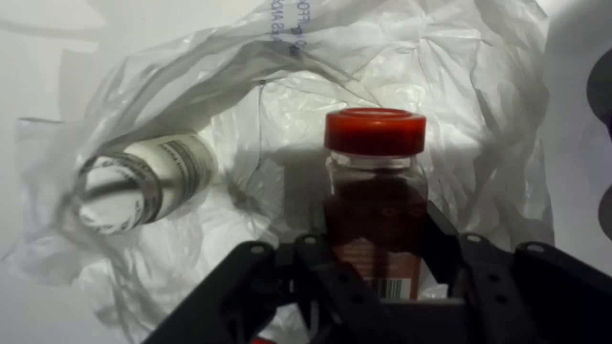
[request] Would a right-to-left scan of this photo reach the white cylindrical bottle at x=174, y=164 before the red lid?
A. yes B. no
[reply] B
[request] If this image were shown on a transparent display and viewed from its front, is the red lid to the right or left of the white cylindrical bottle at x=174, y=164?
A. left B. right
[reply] B
